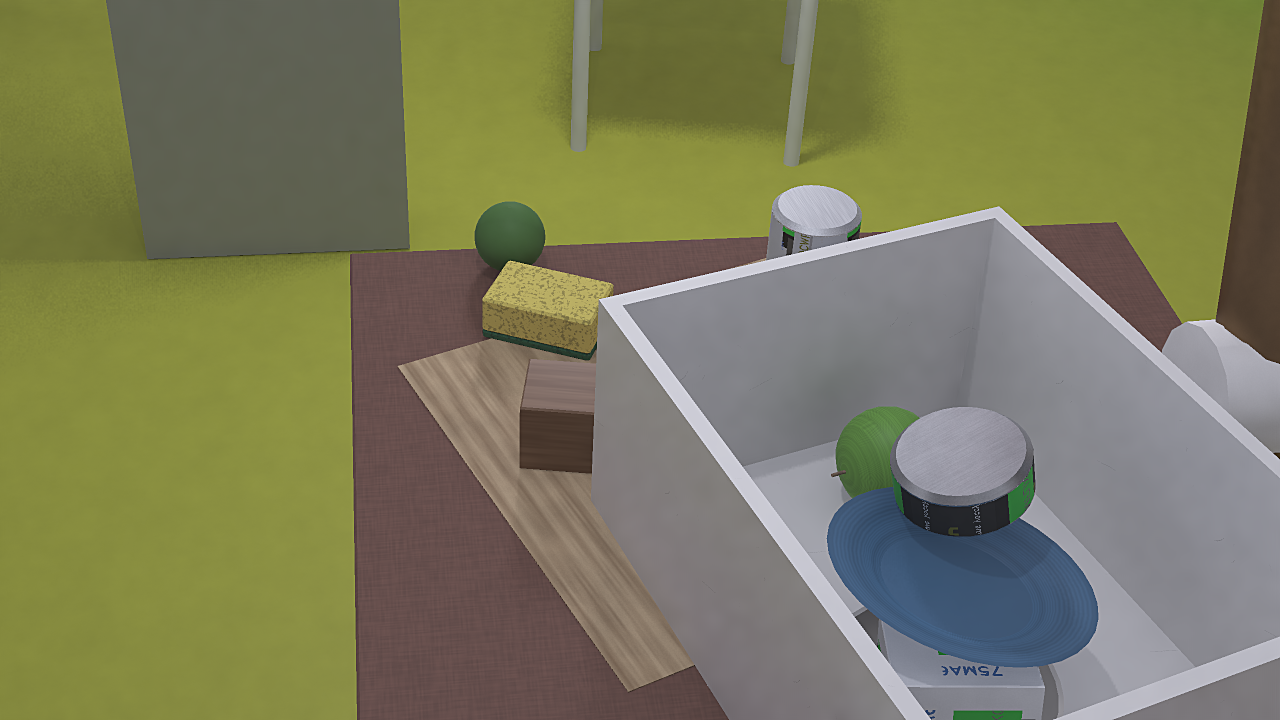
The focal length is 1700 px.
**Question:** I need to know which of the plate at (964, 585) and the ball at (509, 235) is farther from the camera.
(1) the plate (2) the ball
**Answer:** (2)

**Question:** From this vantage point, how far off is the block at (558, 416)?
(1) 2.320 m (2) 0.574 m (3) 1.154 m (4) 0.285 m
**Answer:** (3)

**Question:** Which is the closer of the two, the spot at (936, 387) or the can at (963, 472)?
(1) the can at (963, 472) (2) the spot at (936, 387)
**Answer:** (1)

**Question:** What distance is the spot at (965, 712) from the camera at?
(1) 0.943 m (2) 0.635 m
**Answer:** (1)

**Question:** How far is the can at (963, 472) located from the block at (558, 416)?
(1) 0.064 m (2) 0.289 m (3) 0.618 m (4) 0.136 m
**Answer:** (2)

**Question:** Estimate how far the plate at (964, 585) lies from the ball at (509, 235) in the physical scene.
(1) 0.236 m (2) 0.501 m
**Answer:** (2)

